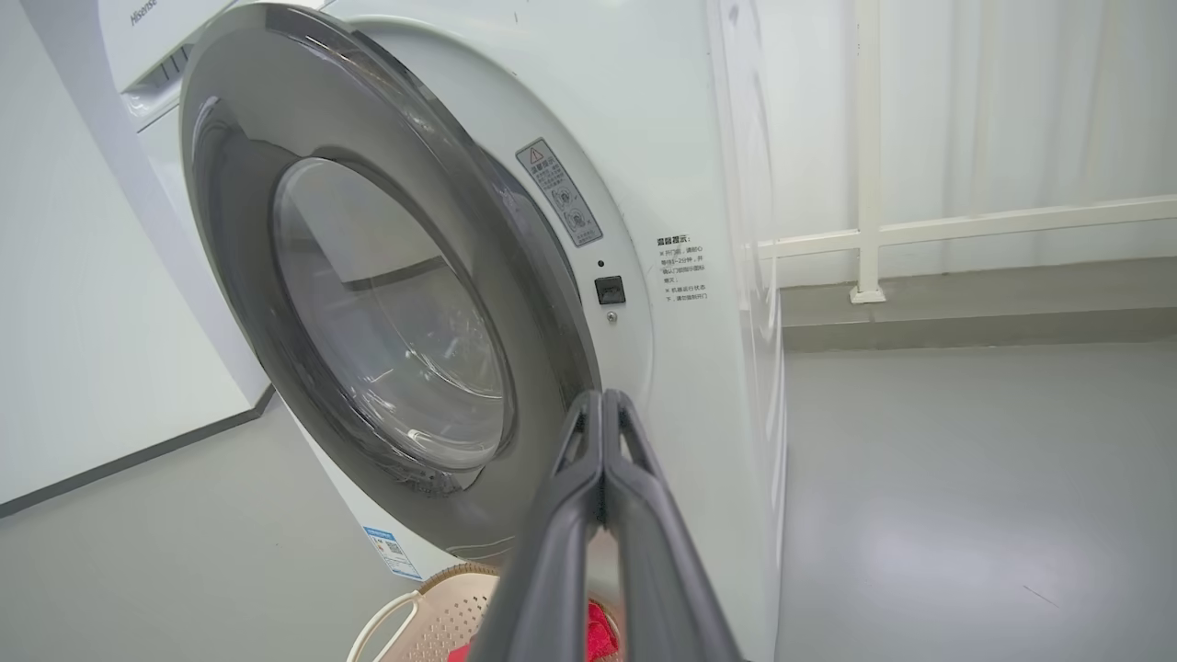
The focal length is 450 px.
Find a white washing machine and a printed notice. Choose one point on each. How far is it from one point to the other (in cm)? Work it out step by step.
White washing machine: pixel (508, 108), depth ≈ 31.8 cm
Printed notice: pixel (680, 254), depth ≈ 29.9 cm
Difference in the image plane ≈ 15.8 cm
Depth difference = 31.8 - 29.9 = 1.9 cm
Total distance = √(difference in the image plane² + depth difference²) = √(15.8² + 1.9²) = 15.9 cm
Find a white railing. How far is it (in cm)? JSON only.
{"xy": [876, 233], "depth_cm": 96.0}
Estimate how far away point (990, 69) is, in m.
0.83
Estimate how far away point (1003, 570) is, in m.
0.50
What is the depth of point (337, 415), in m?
0.52
